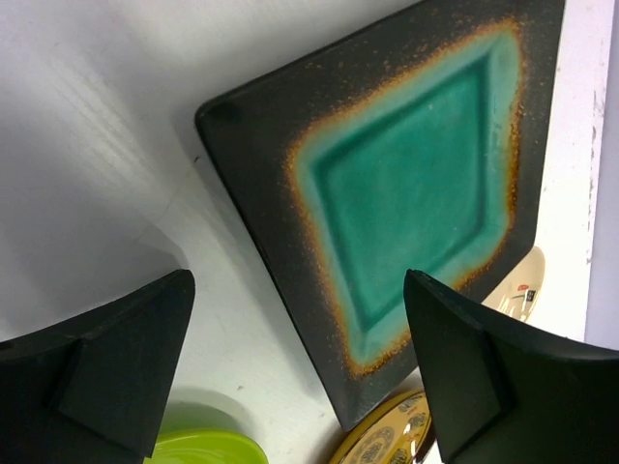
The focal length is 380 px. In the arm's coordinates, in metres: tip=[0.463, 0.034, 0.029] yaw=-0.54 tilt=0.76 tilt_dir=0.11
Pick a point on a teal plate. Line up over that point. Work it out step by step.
Teal plate: at (406, 185)
Spot straight below the gripper: (278, 264)
Offset right in the image ≈ 0.078 m
Offset up in the image ≈ 0.018 m
Image right, in the arm's axes = (cos(yaw), sin(yaw)) = (cos(-0.54), sin(-0.54)) = (0.858, -0.514)
Image up, in the arm's axes = (-sin(yaw), cos(yaw)) = (0.514, 0.858)
Move = offset right × image right + offset up × image up = 0.078 × (0.858, -0.514) + 0.018 × (0.514, 0.858) = (0.076, -0.025) m
Goal = tip + move = (0.463, 0.034) + (0.076, -0.025) = (0.539, 0.009) m
Length of the move = √(0.076² + (-0.025)²) = 0.080 m
Lined up to begin with (within 0.02 m)? 0.080 ≥ 0.02, so no
